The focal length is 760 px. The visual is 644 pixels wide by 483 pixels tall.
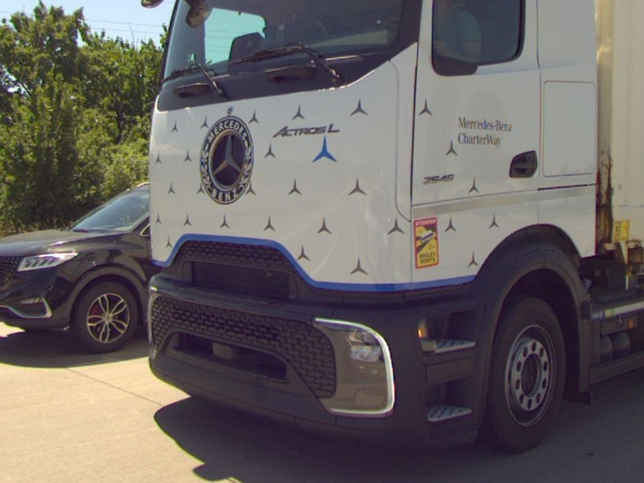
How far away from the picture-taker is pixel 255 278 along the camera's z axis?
524 cm

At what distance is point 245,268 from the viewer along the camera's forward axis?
5.40 meters

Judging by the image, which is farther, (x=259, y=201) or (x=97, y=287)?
(x=97, y=287)

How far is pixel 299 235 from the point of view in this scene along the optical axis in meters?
4.78

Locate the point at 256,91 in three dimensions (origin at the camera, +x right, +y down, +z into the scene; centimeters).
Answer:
(-45, -99, 512)

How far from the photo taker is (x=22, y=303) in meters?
7.81

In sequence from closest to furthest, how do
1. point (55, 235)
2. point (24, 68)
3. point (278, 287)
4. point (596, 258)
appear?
point (278, 287)
point (596, 258)
point (55, 235)
point (24, 68)

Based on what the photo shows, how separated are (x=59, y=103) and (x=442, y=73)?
19667mm

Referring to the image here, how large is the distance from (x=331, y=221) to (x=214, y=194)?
1258mm

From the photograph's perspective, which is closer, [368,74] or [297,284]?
[368,74]

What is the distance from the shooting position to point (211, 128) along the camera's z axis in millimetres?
5513

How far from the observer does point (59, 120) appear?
21.9m

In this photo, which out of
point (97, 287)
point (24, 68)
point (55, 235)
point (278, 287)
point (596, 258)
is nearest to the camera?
point (278, 287)

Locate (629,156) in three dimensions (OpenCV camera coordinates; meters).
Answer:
(2.16, -0.58, 5.53)

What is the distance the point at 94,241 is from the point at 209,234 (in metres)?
2.31

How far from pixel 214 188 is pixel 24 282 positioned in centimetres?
315

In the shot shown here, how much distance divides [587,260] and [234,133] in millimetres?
3315

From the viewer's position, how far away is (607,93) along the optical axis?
17.6ft

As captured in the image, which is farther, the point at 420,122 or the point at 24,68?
the point at 24,68

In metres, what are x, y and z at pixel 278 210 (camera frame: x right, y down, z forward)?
(-0.29, -0.20, 4.91)

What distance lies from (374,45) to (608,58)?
1.86 meters

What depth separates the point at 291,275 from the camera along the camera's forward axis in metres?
5.02

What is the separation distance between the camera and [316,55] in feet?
15.5
